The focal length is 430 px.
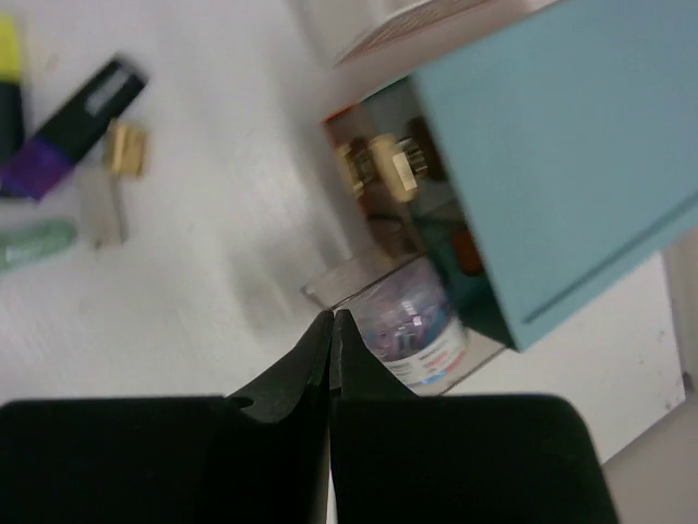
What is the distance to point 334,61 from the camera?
32.0 cm

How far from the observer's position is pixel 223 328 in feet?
1.077

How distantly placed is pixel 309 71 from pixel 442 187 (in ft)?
0.536

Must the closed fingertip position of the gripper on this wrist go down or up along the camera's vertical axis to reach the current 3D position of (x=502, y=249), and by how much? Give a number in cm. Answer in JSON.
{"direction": "up", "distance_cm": 2.7}

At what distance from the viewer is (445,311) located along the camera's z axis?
238 millimetres

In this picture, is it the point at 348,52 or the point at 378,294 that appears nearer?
the point at 378,294

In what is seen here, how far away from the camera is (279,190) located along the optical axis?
0.329m

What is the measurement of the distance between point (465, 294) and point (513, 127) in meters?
0.103

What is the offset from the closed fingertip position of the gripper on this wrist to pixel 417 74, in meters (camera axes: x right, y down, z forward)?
(0.035, -0.106, 0.047)

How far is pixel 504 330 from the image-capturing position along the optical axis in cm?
25.0

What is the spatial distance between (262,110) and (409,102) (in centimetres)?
14.5

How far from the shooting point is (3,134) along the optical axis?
25.2 centimetres

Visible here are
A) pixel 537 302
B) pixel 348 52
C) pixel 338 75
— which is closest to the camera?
pixel 537 302

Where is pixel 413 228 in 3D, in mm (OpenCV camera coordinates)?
(40, -23, 279)

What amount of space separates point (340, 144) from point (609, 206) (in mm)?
181

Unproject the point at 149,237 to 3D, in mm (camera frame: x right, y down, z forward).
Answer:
(-141, -19, 301)

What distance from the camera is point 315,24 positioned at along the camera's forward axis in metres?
0.316

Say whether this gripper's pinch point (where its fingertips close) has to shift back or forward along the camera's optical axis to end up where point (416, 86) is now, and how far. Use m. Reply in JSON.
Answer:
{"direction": "forward", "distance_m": 0.050}

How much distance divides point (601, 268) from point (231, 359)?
10.42 inches

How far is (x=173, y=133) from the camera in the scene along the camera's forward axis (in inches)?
11.68

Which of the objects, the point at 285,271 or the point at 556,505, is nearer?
the point at 556,505

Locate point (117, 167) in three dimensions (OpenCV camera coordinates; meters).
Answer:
(-0.147, -0.061, 0.269)

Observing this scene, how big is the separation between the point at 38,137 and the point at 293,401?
271 mm

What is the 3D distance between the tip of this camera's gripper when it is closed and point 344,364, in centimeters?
5.3

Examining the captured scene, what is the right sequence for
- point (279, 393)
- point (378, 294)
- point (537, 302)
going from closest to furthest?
1. point (279, 393)
2. point (378, 294)
3. point (537, 302)

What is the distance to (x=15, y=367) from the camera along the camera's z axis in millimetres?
283

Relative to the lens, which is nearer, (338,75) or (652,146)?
(652,146)
